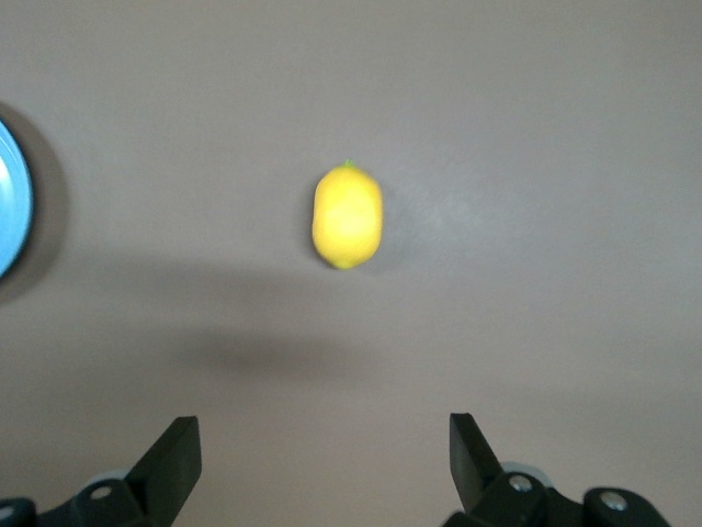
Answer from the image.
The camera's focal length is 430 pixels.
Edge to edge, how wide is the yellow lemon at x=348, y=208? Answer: 5.4 centimetres
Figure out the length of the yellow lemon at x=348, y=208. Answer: 8.8 centimetres
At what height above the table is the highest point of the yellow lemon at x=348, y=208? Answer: 6.5 centimetres
